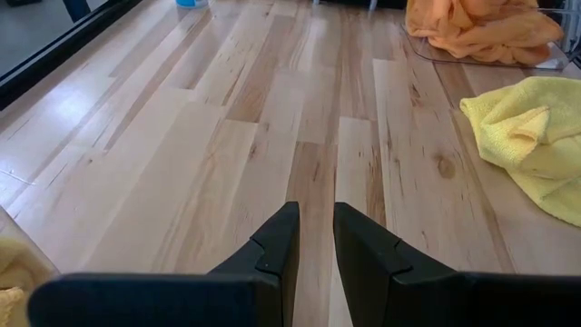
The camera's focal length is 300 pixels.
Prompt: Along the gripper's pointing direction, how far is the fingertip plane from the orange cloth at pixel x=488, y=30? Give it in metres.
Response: Approximately 0.345 m.

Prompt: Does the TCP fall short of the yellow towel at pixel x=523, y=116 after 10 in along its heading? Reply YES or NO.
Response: NO

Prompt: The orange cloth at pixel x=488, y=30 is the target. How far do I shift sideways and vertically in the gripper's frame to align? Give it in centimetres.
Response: You'd move 25.9 cm to the right and 9.4 cm up.

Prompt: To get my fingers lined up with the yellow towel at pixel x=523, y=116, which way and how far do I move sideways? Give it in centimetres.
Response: My estimate is 18.4 cm to the right.

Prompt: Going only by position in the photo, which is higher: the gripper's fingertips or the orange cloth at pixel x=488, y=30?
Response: The orange cloth at pixel x=488, y=30 is higher in the photo.

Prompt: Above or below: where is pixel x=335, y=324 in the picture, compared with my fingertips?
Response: In the picture, pixel x=335, y=324 is below the fingertips.

